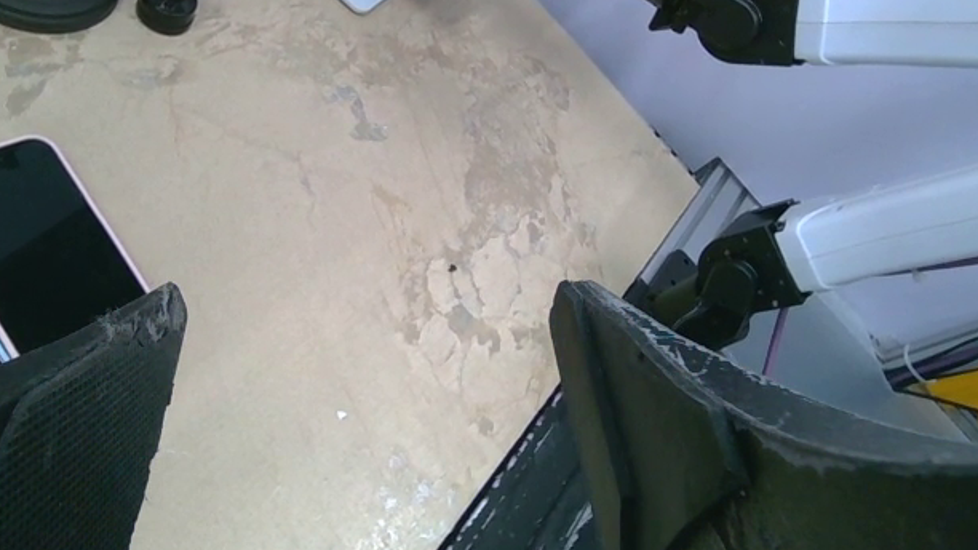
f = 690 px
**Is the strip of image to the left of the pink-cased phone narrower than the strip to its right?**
Yes.

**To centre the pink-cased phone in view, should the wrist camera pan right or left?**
Left.

